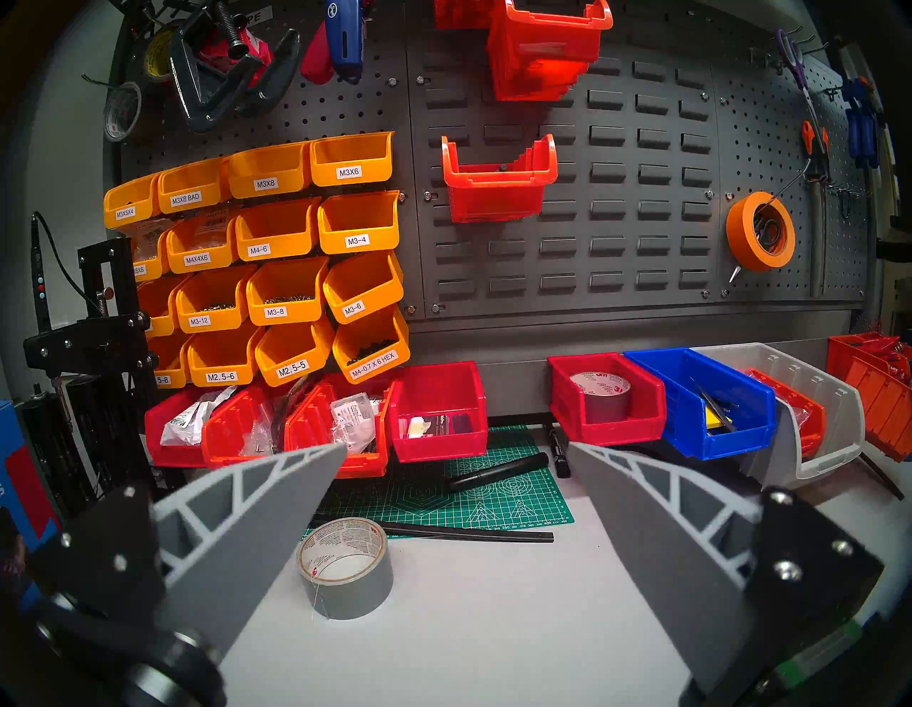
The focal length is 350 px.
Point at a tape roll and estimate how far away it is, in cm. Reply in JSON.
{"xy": [343, 558], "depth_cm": 34.8}
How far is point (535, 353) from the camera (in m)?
0.519
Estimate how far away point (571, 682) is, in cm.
22.1
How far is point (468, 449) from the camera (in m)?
0.371
